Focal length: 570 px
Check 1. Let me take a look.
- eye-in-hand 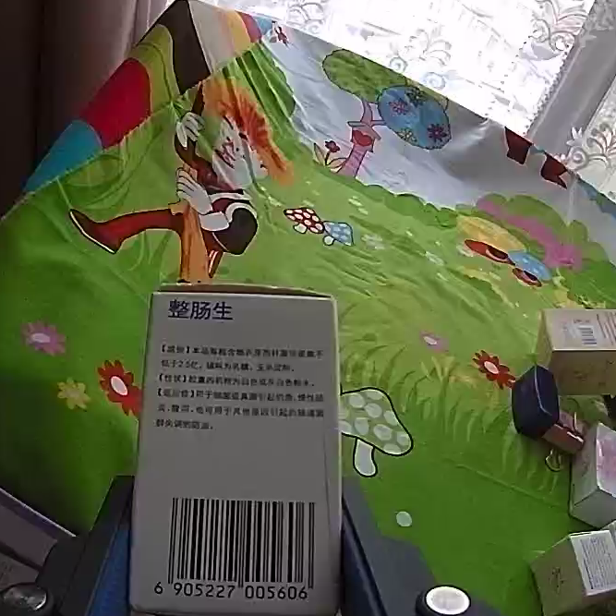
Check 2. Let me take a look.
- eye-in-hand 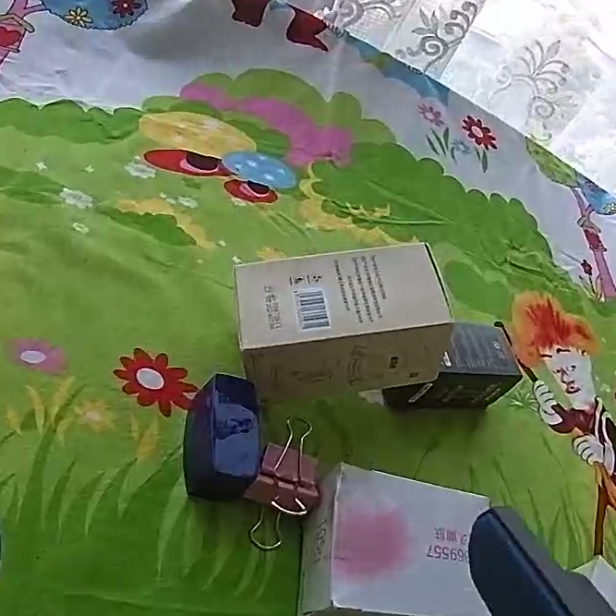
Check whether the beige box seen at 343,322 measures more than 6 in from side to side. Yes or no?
no
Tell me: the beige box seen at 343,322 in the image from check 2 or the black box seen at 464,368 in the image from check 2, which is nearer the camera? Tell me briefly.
It's the beige box.
